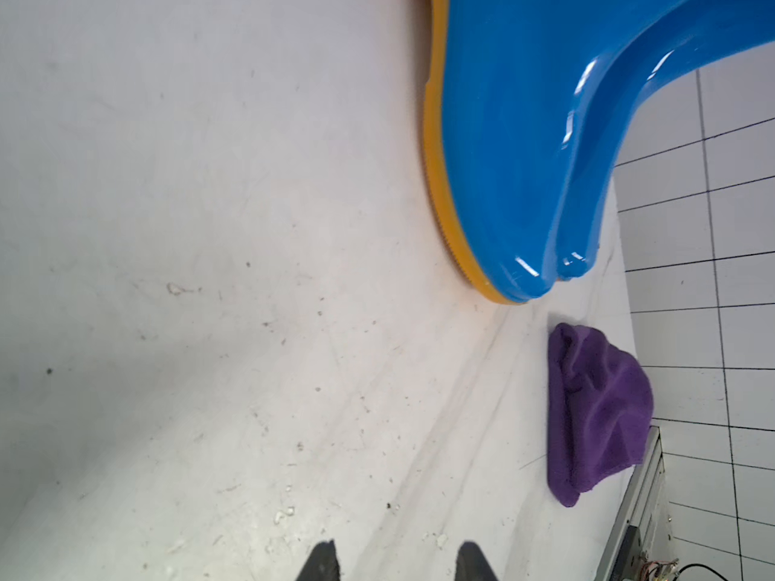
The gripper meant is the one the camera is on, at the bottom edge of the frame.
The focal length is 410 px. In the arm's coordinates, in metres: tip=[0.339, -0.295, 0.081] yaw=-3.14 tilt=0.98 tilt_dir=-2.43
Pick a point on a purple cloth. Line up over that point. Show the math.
Purple cloth: pixel (598, 382)
Going straight down, the gripper lands at: (242, 502)
Offset right in the image ≈ 0.283 m
Offset up in the image ≈ 0.033 m
Image right, in the arm's axes = (cos(yaw), sin(yaw)) = (cos(-3.14), sin(-3.14)) = (-1.000, -0.002)
Image up, in the arm's axes = (-sin(yaw), cos(yaw)) = (0.002, -1.000)
Move = offset right × image right + offset up × image up = 0.283 × (-1.000, -0.002) + 0.033 × (0.002, -1.000) = (-0.283, -0.034) m
Goal = tip + move = (0.339, -0.295) + (-0.283, -0.034) = (0.056, -0.329) m
Distance to move = √((-0.283)² + (-0.034)²) = 0.285 m
Already lined up (within 0.02 m)? 0.285 ≥ 0.02, so no
